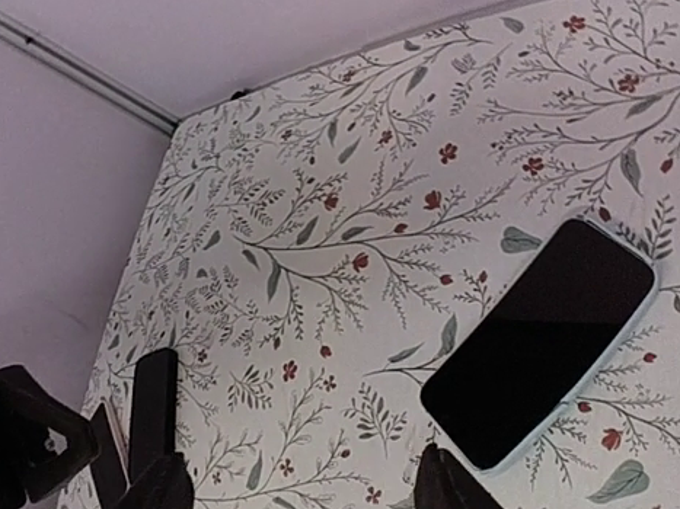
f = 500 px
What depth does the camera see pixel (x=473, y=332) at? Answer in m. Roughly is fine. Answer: About 0.29 m
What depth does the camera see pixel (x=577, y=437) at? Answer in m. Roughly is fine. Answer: About 0.24 m
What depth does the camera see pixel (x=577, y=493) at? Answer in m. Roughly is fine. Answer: About 0.23 m
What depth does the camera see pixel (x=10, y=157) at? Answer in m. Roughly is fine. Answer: About 0.60 m
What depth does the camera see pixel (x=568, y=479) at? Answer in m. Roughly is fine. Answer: About 0.23 m
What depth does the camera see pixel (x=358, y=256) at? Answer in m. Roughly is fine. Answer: About 0.39 m
